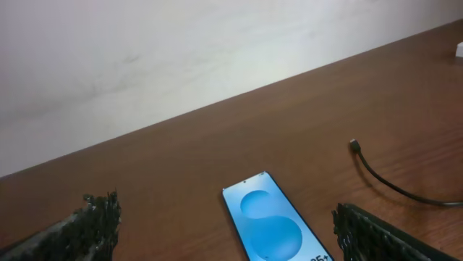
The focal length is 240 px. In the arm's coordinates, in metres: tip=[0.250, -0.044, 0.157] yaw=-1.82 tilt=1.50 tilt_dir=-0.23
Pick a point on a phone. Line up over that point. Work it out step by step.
Phone: at (277, 235)
Going straight down, the gripper lands: below the picture
Offset right in the picture ≈ 0.010 m
Offset up in the picture ≈ 0.105 m
Picture right, in the arm's axes = (cos(yaw), sin(yaw)) = (cos(-1.82), sin(-1.82)) = (-0.247, -0.969)
Picture up, in the arm's axes = (-sin(yaw), cos(yaw)) = (0.969, -0.247)
Move = offset right × picture right + offset up × picture up = 0.010 × (-0.247, -0.969) + 0.105 × (0.969, -0.247) = (0.099, -0.036) m
New position = tip + move = (0.250, -0.044) + (0.099, -0.036) = (0.349, -0.080) m
Length of the move = √(0.099² + (-0.036)²) = 0.105 m
Lined up before moving (within 0.02 m)? 0.105 ≥ 0.02, so no
